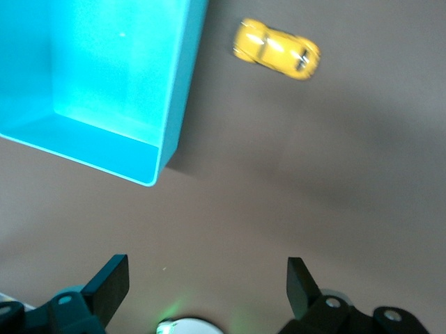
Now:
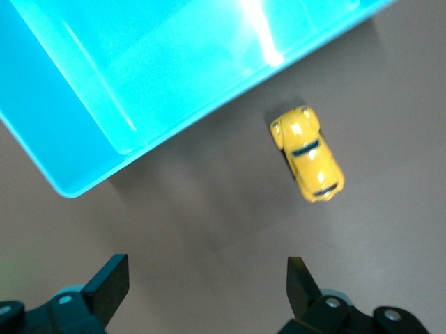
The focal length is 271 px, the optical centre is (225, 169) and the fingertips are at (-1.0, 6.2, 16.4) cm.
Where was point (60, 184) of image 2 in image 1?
[142, 180]
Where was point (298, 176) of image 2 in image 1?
[277, 68]
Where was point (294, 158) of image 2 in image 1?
[263, 59]
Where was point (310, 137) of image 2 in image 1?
[261, 35]
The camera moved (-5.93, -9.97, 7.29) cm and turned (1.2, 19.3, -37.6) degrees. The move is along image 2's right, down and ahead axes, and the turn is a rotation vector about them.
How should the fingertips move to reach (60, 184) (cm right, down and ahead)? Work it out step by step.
Same point in image 1: (142, 180)
Lens distortion: small
Without the rotation = (142, 180) rotated by (-1.2, -19.3, 37.6) degrees = (45, 93)
Disparity in y = 93 - 184 = -91 px
Pixels from centre = 93 - 169 = -76 px
Depth = (focal length × move down - pixels from centre × move ahead) / disparity = (271 × (-9.97) - (-76) × 7.29) / (-91) = (-2701.87 - (-554.04)) / (-91) = -2147.83 / (-91) = 23.6 cm
Right of the camera = (x - centre x) × depth / focal length = (60 - 225) × 23.6 / 271 = -14.4 cm
Down from the camera = (y - centre y) × depth / focal length = (184 - 169) × 23.6 / 271 = 1.3 cm
Offset = (right, down, depth) - fingertips = (-14.4, 1.3, 23.6) - (-1.0, 6.2, 16.4) = (-13.4, -4.9, 7.2) cm
Between the fingers? no
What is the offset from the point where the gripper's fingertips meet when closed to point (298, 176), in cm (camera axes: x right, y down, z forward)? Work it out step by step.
Same point in image 1: (277, 68)
Lens distortion: small
Without the rotation = (277, 68) rotated by (-1.2, -19.3, 37.6) degrees = (238, 100)
Disparity in y = 100 - 176 = -76 px
Pixels from centre = 100 - 169 = -69 px
Depth = (focal length × move down - pixels from centre × move ahead) / disparity = (271 × (-9.97) - (-69) × 7.29) / (-76) = (-2701.87 - (-503.01)) / (-76) = -2198.86 / (-76) = 28.9 cm
Right of the camera = (x - centre x) × depth / focal length = (298 - 225) × 28.9 / 271 = 7.8 cm
Down from the camera = (y - centre y) × depth / focal length = (176 - 169) × 28.9 / 271 = 0.7 cm
Offset = (right, down, depth) - fingertips = (7.8, 0.7, 28.9) - (-1.0, 6.2, 16.4) = (8.8, -5.5, 12.5) cm
Between the fingers? no
